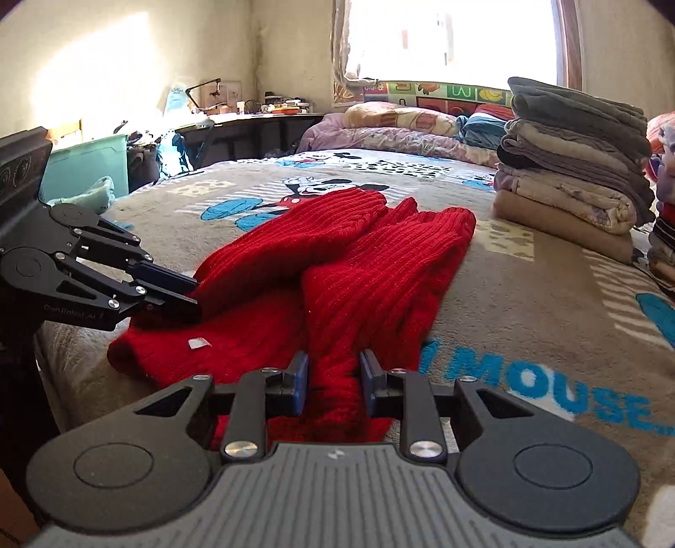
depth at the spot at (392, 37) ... 1.468m
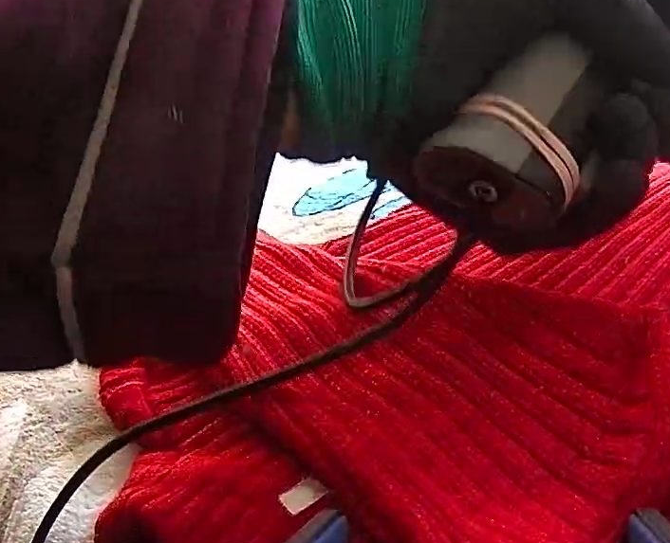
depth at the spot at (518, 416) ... 0.175m
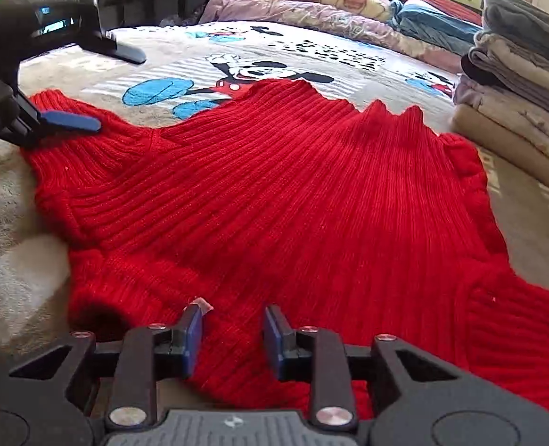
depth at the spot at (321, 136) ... 0.315m
